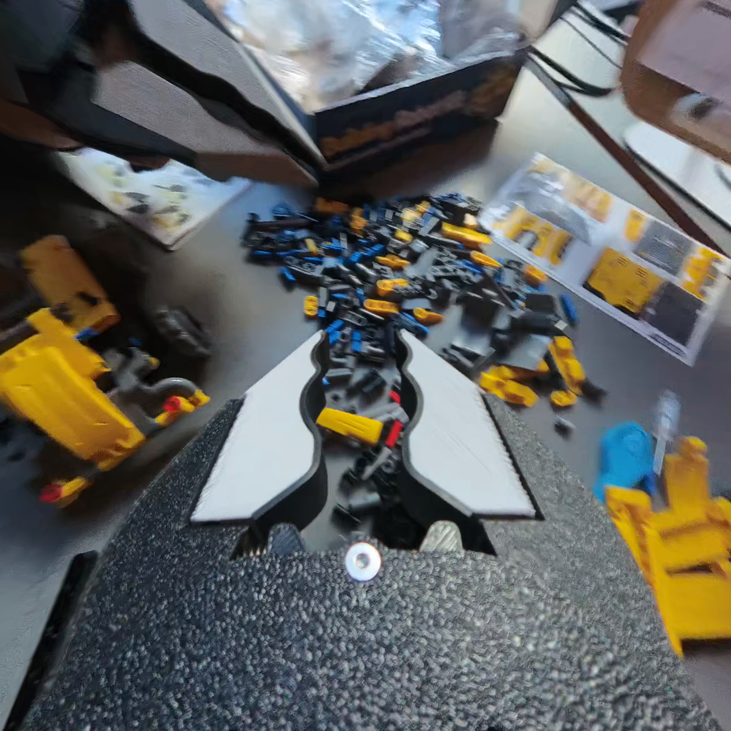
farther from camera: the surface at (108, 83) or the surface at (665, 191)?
the surface at (665, 191)
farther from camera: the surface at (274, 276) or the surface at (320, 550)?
the surface at (274, 276)
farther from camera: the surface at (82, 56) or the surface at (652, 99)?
the surface at (652, 99)
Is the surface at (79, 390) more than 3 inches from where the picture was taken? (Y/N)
Y
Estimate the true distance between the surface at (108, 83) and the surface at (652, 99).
13.7 inches
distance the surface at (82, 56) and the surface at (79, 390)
5.7 inches
